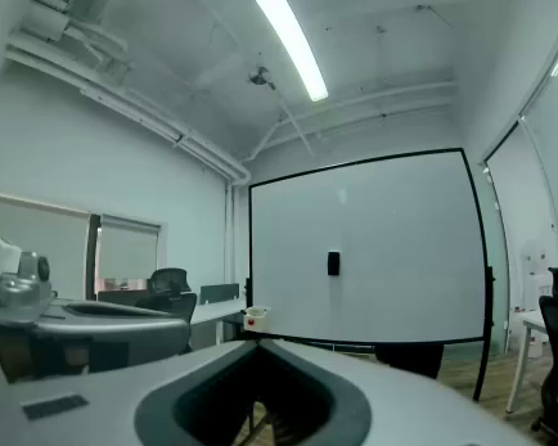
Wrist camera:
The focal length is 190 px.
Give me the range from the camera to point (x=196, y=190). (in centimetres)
approx. 262.0cm
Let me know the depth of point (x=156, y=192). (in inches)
approx. 81.8in
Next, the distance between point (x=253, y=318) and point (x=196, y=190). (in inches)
approx. 88.2in
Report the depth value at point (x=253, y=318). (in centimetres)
approx. 88.7cm
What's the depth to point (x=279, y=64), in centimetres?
approx. 205.9cm
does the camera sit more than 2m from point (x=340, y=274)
no
